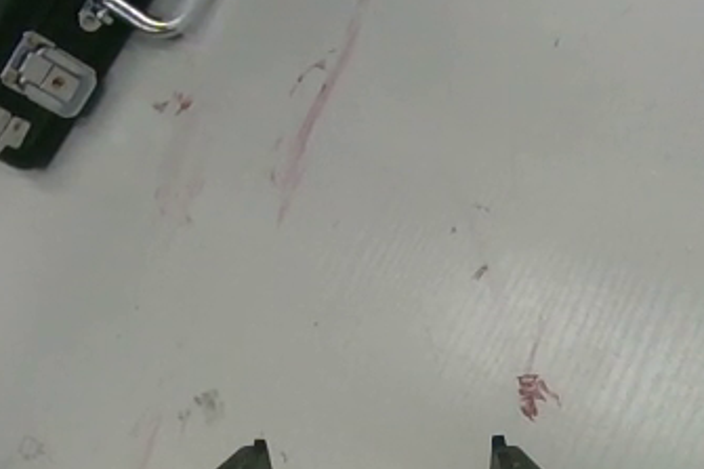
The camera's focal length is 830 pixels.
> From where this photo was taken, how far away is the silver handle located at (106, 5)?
Around 15.2 inches.
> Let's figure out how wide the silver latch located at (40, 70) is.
Around 1.1 inches.
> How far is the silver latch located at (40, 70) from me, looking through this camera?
Around 15.2 inches.
